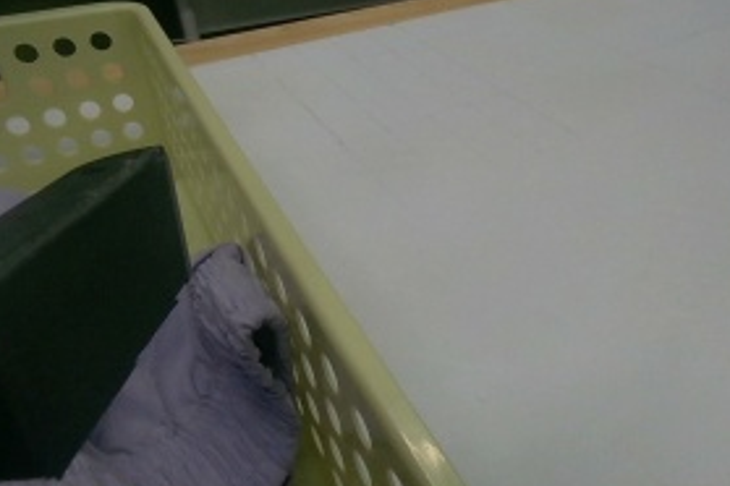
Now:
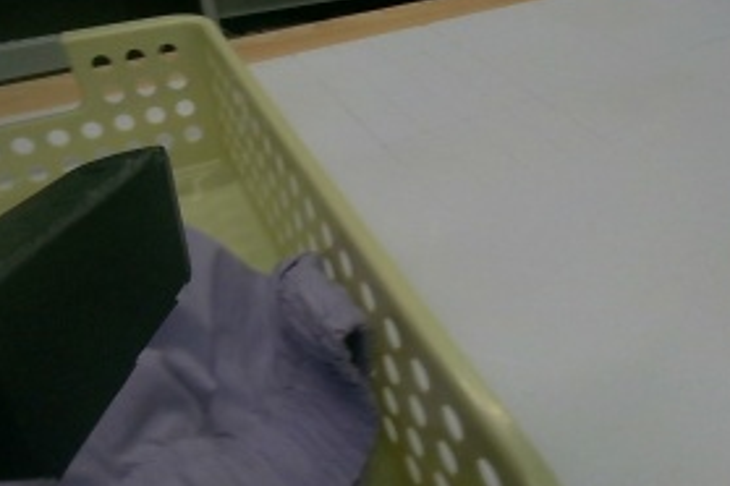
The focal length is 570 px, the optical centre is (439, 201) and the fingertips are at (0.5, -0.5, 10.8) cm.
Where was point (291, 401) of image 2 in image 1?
[207, 411]
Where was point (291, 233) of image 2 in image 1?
[221, 229]
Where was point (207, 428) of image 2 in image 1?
[98, 444]
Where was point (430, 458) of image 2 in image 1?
[350, 472]
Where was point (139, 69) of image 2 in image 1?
[70, 59]
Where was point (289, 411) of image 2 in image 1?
[202, 423]
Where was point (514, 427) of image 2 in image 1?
[422, 430]
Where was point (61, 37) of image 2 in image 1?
out of view
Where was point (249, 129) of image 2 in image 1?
[188, 124]
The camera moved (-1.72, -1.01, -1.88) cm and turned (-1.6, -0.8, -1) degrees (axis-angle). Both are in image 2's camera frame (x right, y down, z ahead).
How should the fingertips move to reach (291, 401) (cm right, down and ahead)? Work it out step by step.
In image 1: (207, 411)
Lens distortion: small
With the camera's turn undone = (207, 411) rotated by (1.6, 0.8, 1) degrees = (215, 388)
Shift in x = 215 - 291 = -76 px
Pixels from centre = 215 - 439 = -224 px
Depth = (focal length * move right - pixels from centre * move ahead) / shift = (570 * (-1.72) - (-224) * (-1.88)) / (-76) = (-980.4 - 421.12) / (-76) = -1401.52 / (-76) = 18.4 cm
Right of the camera = (x - centre x) * depth / focal length = (291 - 439) * 18.4 / 570 = -4.8 cm
Down from the camera = (y - centre y) * depth / focal length = (401 - 201) * 18.4 / 570 = 6.5 cm
From the fingertips = (right, down, depth) - fingertips = (-4.8, 6.5, 18.4) - (0.5, -0.5, 10.8) = (-5.3, 7.0, 7.6) cm
Between the fingers? no
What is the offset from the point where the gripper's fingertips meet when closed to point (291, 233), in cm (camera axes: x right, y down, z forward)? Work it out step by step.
In image 1: (221, 229)
Lens distortion: small
With the camera's turn undone = (221, 229) rotated by (1.6, 0.8, 1) degrees = (230, 209)
Shift in x = 230 - 291 = -61 px
Pixels from centre = 230 - 439 = -209 px
Depth = (focal length * move right - pixels from centre * move ahead) / shift = (570 * (-1.72) - (-209) * (-1.88)) / (-61) = (-980.4 - 392.92) / (-61) = -1373.32 / (-61) = 22.5 cm
Right of the camera = (x - centre x) * depth / focal length = (291 - 439) * 22.5 / 570 = -5.8 cm
Down from the camera = (y - centre y) * depth / focal length = (233 - 201) * 22.5 / 570 = 1.3 cm
From the fingertips = (right, down, depth) - fingertips = (-5.8, 1.3, 22.5) - (0.5, -0.5, 10.8) = (-6.3, 1.8, 11.7) cm
Between the fingers? no
